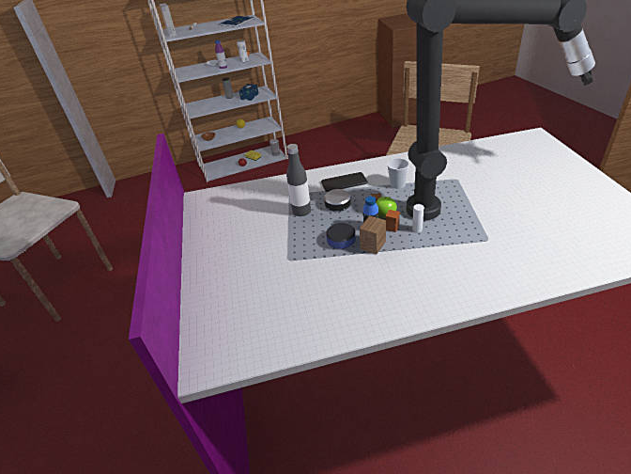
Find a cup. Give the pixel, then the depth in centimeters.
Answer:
(398, 175), 142.2 centimeters

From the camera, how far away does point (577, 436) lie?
1.612m

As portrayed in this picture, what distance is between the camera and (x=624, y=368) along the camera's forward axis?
179.9cm

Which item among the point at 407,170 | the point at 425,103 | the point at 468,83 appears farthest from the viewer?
the point at 468,83

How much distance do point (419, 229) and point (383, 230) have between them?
4.90 inches

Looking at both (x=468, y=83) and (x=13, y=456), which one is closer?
(x=13, y=456)

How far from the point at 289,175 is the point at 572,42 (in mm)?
859

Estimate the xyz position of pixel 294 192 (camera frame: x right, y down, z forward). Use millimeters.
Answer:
(-63, -136, 1342)

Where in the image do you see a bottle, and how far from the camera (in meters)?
[298, 183], 1.321 meters

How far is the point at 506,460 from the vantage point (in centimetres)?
158.4

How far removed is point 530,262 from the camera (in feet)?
3.747

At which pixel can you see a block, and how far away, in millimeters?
(392, 220), 1271 millimeters

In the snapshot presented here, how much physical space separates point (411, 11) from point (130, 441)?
1.843 metres

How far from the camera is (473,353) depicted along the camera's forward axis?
1947 mm

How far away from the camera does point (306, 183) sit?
1.342 metres

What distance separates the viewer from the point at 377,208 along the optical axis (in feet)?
4.170

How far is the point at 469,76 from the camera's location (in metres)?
2.387

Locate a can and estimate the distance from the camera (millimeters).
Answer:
(341, 235), 1253 millimeters

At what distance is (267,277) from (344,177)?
515mm

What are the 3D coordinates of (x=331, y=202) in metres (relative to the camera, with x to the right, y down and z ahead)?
(0.052, -0.108, 1.382)

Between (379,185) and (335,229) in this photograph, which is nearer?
(335,229)
